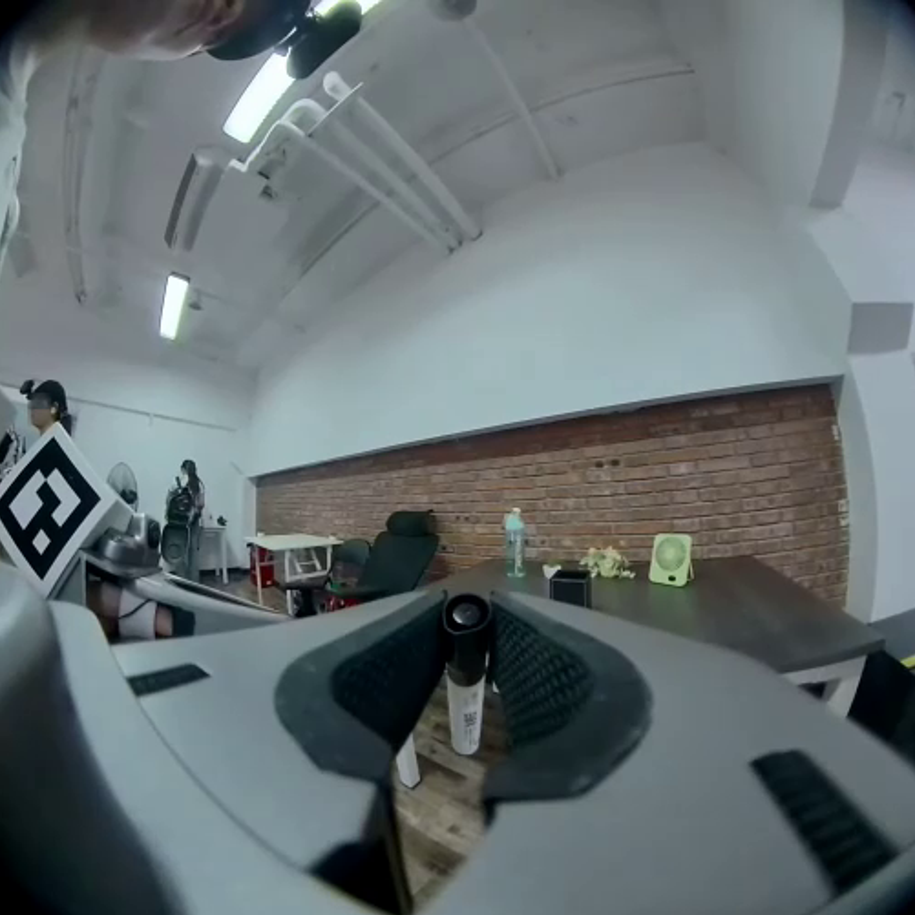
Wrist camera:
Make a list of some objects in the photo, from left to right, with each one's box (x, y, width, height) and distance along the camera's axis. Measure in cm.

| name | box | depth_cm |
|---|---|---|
| white table | [247, 533, 93, 70] | 187.5 |
| black office chair | [281, 511, 157, 104] | 146.9 |
| clear plastic bottle | [504, 508, 22, 69] | 109.0 |
| black box | [548, 570, 44, 38] | 59.5 |
| standing fan | [648, 533, 46, 53] | 76.7 |

